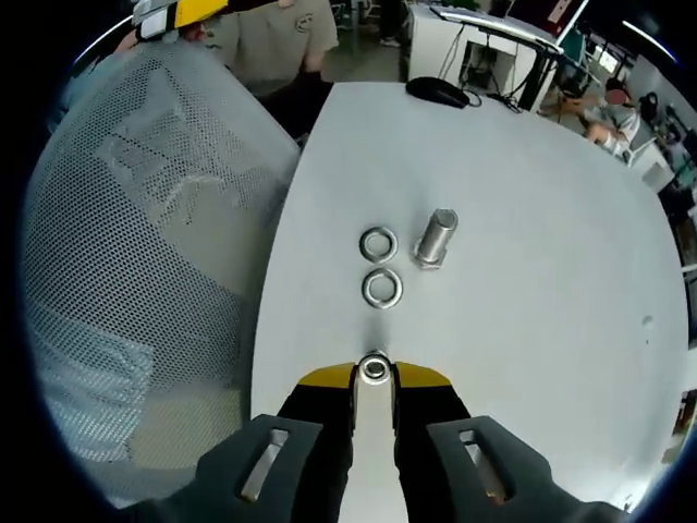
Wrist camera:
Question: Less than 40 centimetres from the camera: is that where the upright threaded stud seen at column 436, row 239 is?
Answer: Yep

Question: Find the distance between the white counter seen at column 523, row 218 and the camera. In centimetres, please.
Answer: Roughly 22.4 centimetres

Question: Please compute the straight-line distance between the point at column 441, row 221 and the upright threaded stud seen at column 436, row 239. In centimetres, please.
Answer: Roughly 1.8 centimetres

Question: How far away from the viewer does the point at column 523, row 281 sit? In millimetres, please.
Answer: Roughly 197 millimetres

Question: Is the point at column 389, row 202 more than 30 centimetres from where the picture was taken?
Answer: Nope

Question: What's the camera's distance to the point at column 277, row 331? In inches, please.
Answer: Roughly 7.5 inches

